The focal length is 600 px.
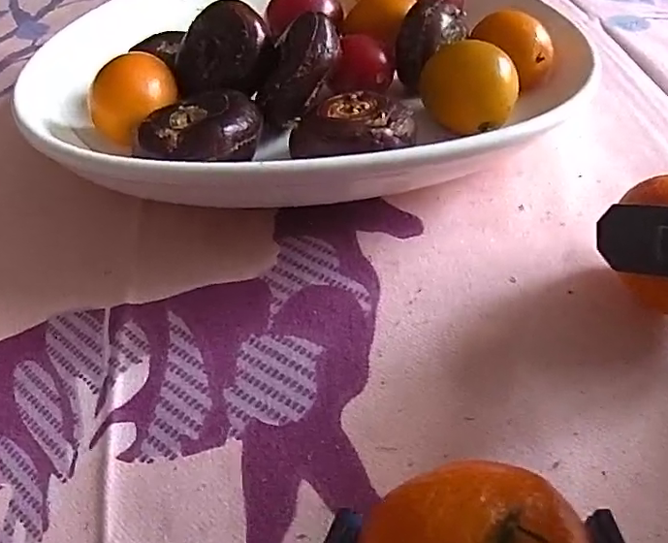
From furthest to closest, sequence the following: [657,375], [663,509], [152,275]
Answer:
[152,275]
[657,375]
[663,509]

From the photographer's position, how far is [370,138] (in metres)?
0.183

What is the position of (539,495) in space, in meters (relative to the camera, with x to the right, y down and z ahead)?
(0.034, 0.038, 0.092)

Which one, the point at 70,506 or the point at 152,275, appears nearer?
the point at 70,506

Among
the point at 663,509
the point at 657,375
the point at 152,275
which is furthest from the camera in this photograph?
the point at 152,275

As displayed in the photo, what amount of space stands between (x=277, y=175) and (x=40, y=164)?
145 millimetres

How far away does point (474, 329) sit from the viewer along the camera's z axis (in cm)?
16.5

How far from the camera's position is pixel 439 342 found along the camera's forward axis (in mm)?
161

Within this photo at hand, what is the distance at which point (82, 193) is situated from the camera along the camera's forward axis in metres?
0.223

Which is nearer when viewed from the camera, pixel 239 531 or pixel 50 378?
pixel 239 531

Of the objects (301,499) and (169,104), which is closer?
(301,499)

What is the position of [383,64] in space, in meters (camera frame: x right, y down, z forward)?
(0.016, -0.083, 0.229)

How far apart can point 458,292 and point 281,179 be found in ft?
0.202

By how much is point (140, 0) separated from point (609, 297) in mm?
292

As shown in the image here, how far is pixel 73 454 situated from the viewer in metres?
0.143

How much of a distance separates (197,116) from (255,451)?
0.382 feet

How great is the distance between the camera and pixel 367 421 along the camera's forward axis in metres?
0.145

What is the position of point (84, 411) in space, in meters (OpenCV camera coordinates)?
(-0.070, 0.035, 0.152)

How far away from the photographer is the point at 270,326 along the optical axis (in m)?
0.169

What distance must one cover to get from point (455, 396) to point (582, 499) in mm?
42

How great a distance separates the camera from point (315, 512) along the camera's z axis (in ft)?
0.419

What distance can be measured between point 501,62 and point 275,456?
15.8cm

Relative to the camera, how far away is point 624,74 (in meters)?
0.292
